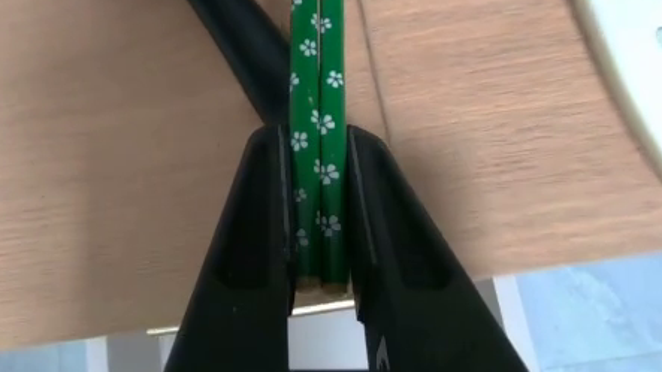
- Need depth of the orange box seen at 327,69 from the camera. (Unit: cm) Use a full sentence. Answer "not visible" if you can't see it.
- not visible
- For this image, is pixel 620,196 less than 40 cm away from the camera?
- yes
